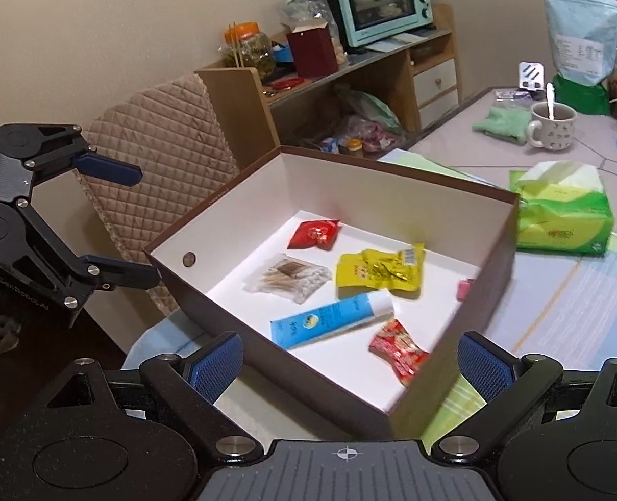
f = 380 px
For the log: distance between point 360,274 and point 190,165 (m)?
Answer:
About 0.750m, straight-line.
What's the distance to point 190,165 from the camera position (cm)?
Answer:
The depth is 101.9cm.
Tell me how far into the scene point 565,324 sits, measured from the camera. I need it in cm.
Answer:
Around 32.5cm.
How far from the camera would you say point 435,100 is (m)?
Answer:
Roughly 1.343m.
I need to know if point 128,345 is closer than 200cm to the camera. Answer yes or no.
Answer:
yes
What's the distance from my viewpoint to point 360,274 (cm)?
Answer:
The camera is 43.9cm from point 360,274.
